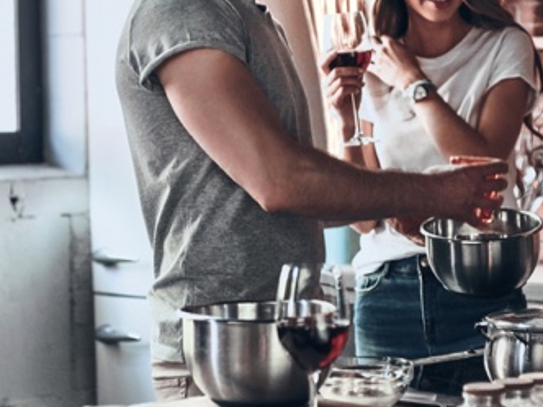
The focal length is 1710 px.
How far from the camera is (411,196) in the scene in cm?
278

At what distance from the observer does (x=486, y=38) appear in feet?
12.3

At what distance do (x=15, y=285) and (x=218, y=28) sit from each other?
307 centimetres

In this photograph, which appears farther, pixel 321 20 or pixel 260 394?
pixel 321 20

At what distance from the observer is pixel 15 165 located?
5.90 m

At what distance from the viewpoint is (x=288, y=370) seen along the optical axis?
2.39 meters

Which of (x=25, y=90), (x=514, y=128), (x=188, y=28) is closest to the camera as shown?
(x=188, y=28)

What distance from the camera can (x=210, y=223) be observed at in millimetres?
2759

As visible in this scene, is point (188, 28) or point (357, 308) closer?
point (188, 28)

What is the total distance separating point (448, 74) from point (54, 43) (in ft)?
8.01

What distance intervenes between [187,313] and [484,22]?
1.55 m

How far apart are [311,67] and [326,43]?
353 millimetres

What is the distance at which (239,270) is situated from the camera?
9.06ft

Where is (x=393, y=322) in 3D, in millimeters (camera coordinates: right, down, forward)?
(255, 249, 3590)

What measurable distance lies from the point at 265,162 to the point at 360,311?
108 centimetres

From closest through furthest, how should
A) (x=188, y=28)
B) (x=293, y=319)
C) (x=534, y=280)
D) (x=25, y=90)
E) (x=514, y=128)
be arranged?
(x=293, y=319) < (x=188, y=28) < (x=514, y=128) < (x=534, y=280) < (x=25, y=90)

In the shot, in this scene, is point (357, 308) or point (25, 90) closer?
point (357, 308)

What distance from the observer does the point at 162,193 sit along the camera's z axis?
9.14 ft

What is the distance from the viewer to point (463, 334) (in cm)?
353

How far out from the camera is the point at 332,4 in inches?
216

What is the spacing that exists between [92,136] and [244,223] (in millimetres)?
3011

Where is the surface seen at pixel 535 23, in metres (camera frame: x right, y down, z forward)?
(0.85, -0.58, 5.51)

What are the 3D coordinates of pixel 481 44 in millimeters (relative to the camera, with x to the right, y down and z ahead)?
(463, -349, 3760)
